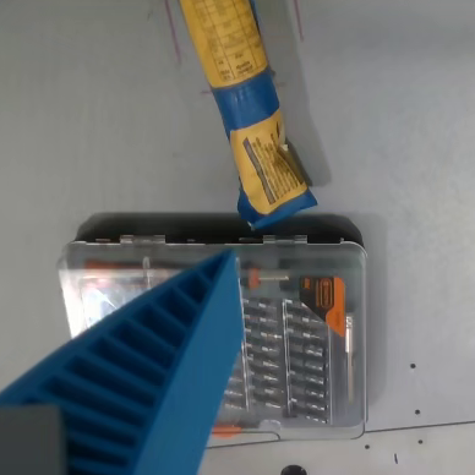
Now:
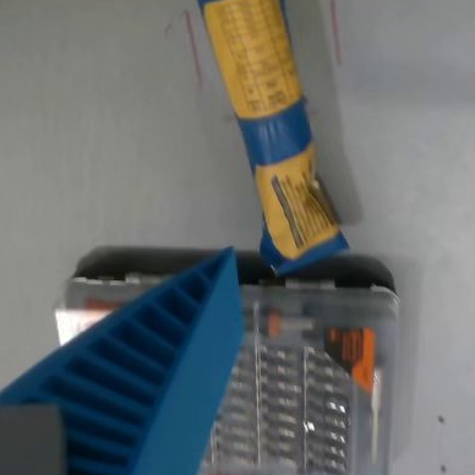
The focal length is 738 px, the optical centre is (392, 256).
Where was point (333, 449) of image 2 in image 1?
[314, 392]
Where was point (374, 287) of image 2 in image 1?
[342, 241]
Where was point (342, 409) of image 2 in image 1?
[319, 354]
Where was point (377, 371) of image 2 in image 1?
[349, 316]
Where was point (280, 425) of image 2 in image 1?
[265, 371]
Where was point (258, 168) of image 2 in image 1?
[232, 132]
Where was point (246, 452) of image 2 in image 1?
[235, 398]
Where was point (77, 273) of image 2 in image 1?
[77, 238]
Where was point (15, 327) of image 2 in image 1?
[23, 289]
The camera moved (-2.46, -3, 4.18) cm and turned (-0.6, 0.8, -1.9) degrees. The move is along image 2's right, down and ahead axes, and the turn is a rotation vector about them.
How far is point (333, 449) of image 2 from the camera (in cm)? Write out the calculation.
Match in image 1: (314, 392)
Lens distortion: small
With the camera's turn undone = (314, 392) rotated by (0.6, -0.8, 1.9) degrees = (299, 381)
Shift in y = 381 - 449 = -68 px
Pixels from centre = 381 - 256 = 125 px
Depth = (focal length · move down - pixels from centre · move ahead) / shift = (738 · (-3) - 125 · 4.18) / (-68) = (-2214 - 522.5) / (-68) = -2736.5 / (-68) = 40.2 cm
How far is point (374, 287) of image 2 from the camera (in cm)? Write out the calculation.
Match in image 1: (342, 241)
Lens distortion: small
With the camera's turn undone = (342, 241) rotated by (0.6, -0.8, 1.9) degrees = (332, 231)
Shift in y = 231 - 287 = -56 px
Pixels from centre = 231 - 256 = -25 px
Depth = (focal length · move down - pixels from centre · move ahead) / shift = (738 · (-3) - (-25) · 4.18) / (-56) = (-2214 - (-104.5)) / (-56) = -2109.5 / (-56) = 37.7 cm
